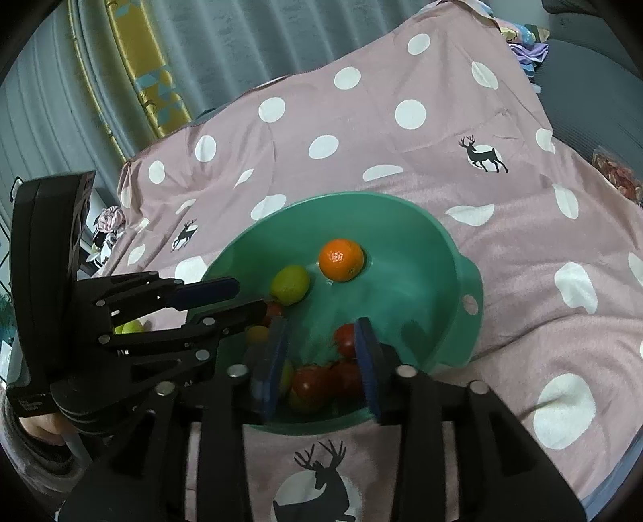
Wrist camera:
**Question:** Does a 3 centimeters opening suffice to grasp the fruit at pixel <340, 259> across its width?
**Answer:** no

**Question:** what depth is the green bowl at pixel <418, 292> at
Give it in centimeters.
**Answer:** 20.3 centimeters

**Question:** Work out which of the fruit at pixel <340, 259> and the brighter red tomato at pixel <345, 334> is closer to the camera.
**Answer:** the brighter red tomato

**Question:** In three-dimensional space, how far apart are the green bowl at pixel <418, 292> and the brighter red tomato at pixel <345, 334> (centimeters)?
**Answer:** 7.6 centimeters

